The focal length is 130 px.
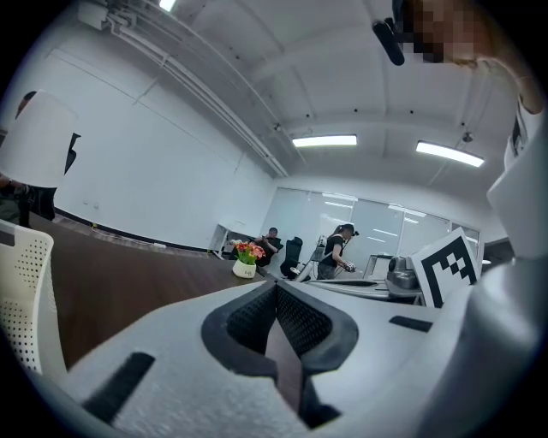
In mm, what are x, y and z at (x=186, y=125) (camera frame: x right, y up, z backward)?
(-1615, 1710, -1804)

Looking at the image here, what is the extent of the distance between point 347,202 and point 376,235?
0.928 meters

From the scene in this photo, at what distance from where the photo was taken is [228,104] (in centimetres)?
207.7

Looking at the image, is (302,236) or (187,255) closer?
(187,255)

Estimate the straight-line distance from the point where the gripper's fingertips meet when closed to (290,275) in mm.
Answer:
2464

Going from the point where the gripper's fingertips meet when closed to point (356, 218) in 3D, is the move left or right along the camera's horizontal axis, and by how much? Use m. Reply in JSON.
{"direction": "right", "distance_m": 1.708}

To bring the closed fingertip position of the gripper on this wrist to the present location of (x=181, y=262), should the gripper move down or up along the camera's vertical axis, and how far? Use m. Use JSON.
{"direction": "down", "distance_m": 0.151}

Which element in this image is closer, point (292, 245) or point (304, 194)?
point (292, 245)

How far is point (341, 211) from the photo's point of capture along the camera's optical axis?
103.12 inches

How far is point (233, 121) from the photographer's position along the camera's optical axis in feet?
6.747

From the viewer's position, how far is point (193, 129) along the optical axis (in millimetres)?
1926

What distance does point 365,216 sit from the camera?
2313 mm

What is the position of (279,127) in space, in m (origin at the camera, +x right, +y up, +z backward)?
(0.109, 1.661, -2.099)

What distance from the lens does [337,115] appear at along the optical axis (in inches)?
82.25

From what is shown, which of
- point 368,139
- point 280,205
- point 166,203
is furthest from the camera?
point 280,205

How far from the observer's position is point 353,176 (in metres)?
2.654

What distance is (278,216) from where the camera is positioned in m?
3.455

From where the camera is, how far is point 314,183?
124.13 inches

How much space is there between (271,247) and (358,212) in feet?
6.469

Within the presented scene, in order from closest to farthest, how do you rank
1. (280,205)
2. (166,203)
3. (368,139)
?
1. (166,203)
2. (368,139)
3. (280,205)

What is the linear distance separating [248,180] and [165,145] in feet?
6.585

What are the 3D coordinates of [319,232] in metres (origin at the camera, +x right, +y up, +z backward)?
(1.019, -0.327, -2.746)

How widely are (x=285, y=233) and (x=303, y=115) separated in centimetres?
285.9

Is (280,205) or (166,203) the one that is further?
(280,205)

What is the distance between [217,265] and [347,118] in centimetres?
314.9

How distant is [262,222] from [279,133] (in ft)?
8.173

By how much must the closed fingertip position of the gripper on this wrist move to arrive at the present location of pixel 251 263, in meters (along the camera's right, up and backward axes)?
(-0.130, -0.196, -0.566)
